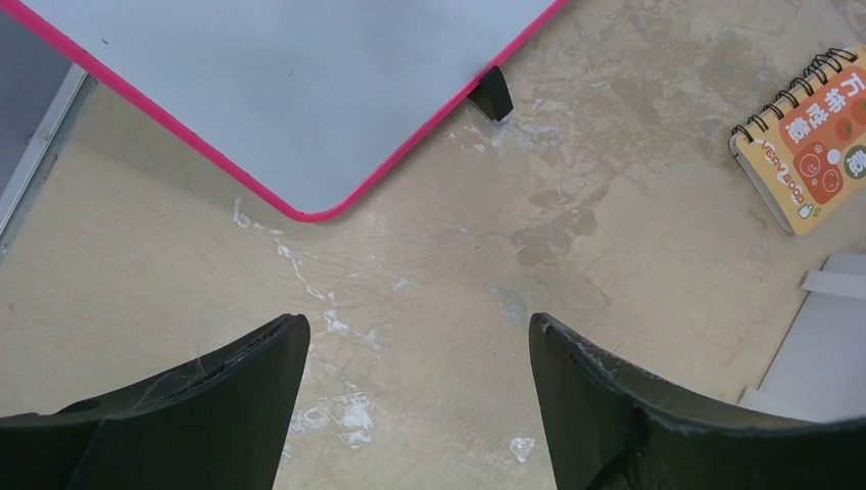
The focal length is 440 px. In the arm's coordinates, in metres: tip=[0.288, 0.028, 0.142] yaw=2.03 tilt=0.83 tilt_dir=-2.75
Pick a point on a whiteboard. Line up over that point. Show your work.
Whiteboard: at (301, 87)
Going straight down, the gripper lands at: (411, 288)
Offset right in the picture ≈ -0.051 m
Offset up in the picture ≈ 0.098 m
Picture right, in the arm's axes = (cos(yaw), sin(yaw)) = (cos(2.03), sin(2.03)) = (-0.443, 0.896)
Picture up, in the arm's axes = (-sin(yaw), cos(yaw)) = (-0.896, -0.443)
Move = offset right · picture right + offset up · picture up = -0.051 · (-0.443, 0.896) + 0.098 · (-0.896, -0.443) = (-0.065, -0.089) m
New position = tip + move = (0.288, 0.028) + (-0.065, -0.089) = (0.223, -0.061) m
Length of the move = √((-0.065)² + (-0.089)²) = 0.110 m
Lined up before the move (within 0.02 m)? 0.110 ≥ 0.02, so no
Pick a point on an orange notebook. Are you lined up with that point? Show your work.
Orange notebook: at (798, 145)
Going straight down, the gripper lands at: (411, 288)
Offset right in the picture ≈ 0.248 m
Offset up in the picture ≈ 0.091 m
Picture right, in the arm's axes = (cos(yaw), sin(yaw)) = (cos(2.03), sin(2.03)) = (-0.443, 0.896)
Picture up, in the arm's axes = (-sin(yaw), cos(yaw)) = (-0.896, -0.443)
Move = offset right · picture right + offset up · picture up = 0.248 · (-0.443, 0.896) + 0.091 · (-0.896, -0.443) = (-0.191, 0.182) m
New position = tip + move = (0.288, 0.028) + (-0.191, 0.182) = (0.097, 0.210) m
Length of the move = √((-0.191)² + 0.182²) = 0.264 m
Lined up (within 0.02 m)? 0.264 ≥ 0.02, so no
